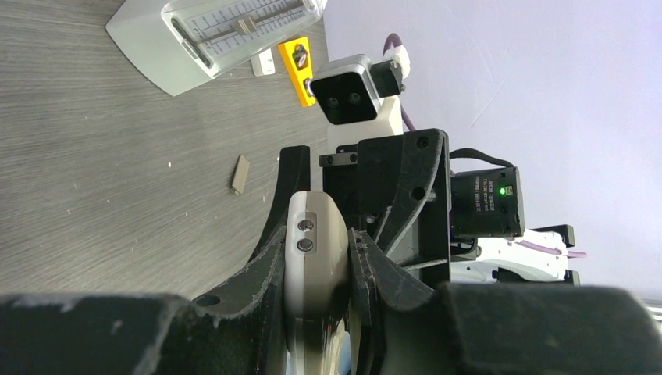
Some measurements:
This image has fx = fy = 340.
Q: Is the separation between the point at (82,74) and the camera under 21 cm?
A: No
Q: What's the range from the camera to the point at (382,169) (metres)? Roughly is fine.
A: Close to 0.22 m.
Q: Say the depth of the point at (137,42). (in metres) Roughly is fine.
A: The camera is 0.32 m from the point at (137,42).
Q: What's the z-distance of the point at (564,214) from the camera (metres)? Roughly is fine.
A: 0.74 m from the camera.
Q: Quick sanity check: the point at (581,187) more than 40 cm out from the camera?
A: Yes
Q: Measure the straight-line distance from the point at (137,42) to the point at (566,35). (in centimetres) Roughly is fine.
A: approx 74 cm
